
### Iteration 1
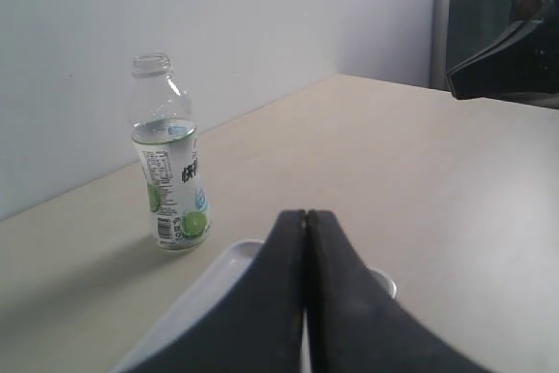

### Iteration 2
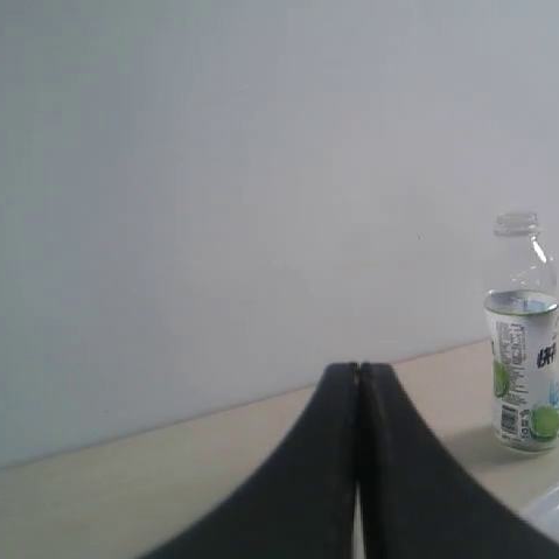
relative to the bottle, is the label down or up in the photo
Down.
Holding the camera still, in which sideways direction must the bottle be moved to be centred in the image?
Left.
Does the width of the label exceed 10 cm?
No.
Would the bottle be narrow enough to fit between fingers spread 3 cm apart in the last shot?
No.
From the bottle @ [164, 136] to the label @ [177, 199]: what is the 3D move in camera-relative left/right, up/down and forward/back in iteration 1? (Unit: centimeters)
0.4 cm right, then 7.1 cm down, then 3.3 cm forward.
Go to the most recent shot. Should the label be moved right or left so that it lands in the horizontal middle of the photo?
Left.
